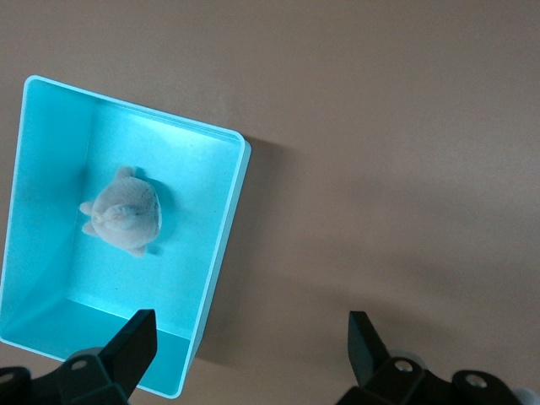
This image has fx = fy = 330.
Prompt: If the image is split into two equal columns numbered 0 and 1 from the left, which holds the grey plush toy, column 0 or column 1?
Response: column 0

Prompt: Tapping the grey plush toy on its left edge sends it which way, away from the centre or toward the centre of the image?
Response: toward the centre

